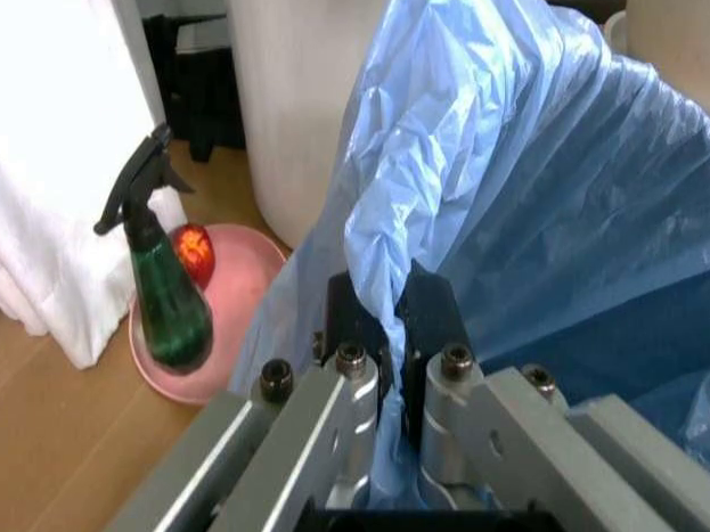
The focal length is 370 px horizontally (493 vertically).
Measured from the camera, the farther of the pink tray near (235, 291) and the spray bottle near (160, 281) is the pink tray.
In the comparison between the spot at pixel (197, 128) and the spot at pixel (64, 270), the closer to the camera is the spot at pixel (64, 270).
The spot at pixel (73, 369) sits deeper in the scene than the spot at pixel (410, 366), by 36.1 centimetres.
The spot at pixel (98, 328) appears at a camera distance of 45.1 centimetres.
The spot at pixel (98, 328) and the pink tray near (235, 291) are 16.9 centimetres apart.
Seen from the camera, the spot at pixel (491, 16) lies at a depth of 13.6 centimetres.
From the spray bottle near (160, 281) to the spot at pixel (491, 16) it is 37.2 centimetres.
